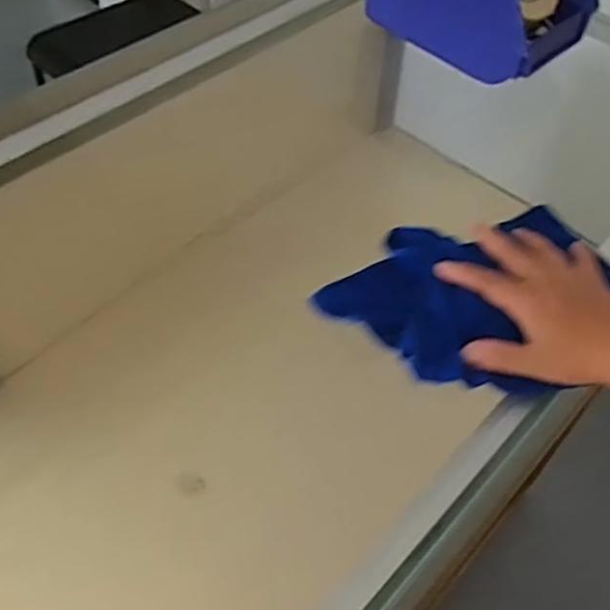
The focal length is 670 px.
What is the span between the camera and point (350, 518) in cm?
83.4

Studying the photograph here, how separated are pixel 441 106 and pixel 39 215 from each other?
0.869 metres

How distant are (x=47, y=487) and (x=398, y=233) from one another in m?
0.499

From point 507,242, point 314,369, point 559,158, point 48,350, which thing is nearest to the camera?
point 507,242

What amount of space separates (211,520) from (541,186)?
0.891 meters

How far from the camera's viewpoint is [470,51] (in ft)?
2.226

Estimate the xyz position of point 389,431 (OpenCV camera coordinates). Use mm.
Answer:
(111, 167, 856)

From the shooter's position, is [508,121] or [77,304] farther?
[508,121]

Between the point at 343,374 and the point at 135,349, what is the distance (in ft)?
0.876

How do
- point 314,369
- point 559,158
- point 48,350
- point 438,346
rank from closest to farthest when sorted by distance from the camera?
point 438,346, point 48,350, point 314,369, point 559,158

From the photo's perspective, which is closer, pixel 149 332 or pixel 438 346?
pixel 438 346

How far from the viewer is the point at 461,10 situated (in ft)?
2.183

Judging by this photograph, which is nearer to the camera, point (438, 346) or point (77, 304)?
point (438, 346)

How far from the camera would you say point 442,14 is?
2.243ft

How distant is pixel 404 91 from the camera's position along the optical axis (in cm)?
142.6

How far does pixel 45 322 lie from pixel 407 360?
0.511 m

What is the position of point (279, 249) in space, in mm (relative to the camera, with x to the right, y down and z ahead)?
(-33, -71, 903)

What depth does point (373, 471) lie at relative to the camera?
2.782 ft

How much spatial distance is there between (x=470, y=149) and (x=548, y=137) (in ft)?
0.605

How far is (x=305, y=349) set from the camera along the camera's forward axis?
89.3 centimetres

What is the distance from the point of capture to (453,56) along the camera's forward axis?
696mm

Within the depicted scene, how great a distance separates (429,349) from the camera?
463mm

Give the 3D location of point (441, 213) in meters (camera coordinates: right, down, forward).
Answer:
(0.173, -0.113, 0.847)
